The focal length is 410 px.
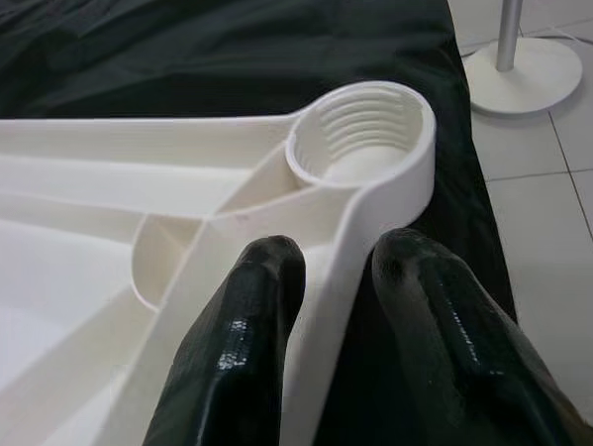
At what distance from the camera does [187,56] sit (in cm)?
31.4

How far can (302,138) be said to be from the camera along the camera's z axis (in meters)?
0.157

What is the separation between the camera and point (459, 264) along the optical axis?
7.5 centimetres

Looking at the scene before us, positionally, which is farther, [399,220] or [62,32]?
[62,32]

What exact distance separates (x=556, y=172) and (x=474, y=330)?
1.003m

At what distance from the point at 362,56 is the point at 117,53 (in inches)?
9.14

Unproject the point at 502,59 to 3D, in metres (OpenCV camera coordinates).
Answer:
(0.533, -0.422, 1.024)

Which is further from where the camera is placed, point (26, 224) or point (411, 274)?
point (26, 224)

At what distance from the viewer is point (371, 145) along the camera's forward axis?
0.167 m

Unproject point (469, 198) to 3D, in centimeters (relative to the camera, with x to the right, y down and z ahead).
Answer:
(7.5, -1.1, 17.3)

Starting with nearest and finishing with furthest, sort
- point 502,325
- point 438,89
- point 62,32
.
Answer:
point 502,325 < point 438,89 < point 62,32

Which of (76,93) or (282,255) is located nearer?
(282,255)

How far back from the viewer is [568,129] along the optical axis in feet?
3.047

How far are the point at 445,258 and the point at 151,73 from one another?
0.304 meters

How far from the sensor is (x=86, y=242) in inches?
7.76

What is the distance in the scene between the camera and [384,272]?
0.093 metres

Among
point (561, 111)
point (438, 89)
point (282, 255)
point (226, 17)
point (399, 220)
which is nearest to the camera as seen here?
point (282, 255)

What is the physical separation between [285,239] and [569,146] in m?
1.041

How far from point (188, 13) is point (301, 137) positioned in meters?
0.267

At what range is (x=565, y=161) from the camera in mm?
893

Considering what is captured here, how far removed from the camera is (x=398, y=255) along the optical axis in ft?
0.284

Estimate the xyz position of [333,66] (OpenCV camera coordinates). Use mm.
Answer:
(23, -97, 250)
